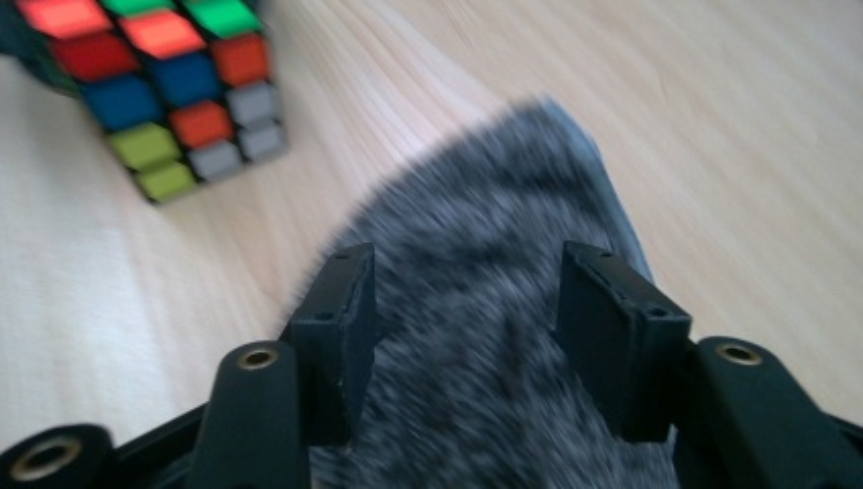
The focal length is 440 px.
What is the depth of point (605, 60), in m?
0.247
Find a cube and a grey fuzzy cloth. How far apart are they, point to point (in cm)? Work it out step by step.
Cube: at (241, 51), depth: about 13.7 cm
Grey fuzzy cloth: at (481, 418), depth: about 13.4 cm
Offset across the image: about 13.6 cm
Depth offset = 13.7 - 13.4 = 0.3 cm
Straight-line distance = sqrt(offset across the image^2 + depth offset^2) = sqrt(13.6^2 + 0.3^2) = 13.6 cm
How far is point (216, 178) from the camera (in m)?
0.170
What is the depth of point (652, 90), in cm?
24.1
